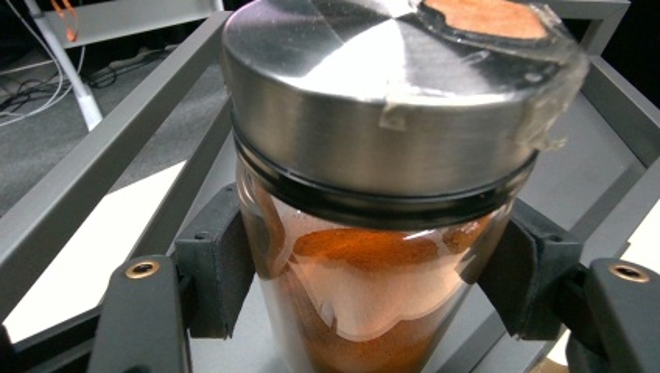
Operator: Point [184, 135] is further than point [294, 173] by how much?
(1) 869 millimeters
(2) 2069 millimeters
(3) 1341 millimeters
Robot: 3
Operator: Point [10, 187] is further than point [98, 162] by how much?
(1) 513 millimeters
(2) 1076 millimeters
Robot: 2
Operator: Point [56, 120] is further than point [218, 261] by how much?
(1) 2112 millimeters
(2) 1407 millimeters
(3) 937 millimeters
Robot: 2
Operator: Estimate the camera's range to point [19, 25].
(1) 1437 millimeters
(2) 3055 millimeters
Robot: 1
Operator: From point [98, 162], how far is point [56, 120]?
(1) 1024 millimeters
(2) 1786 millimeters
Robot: 2
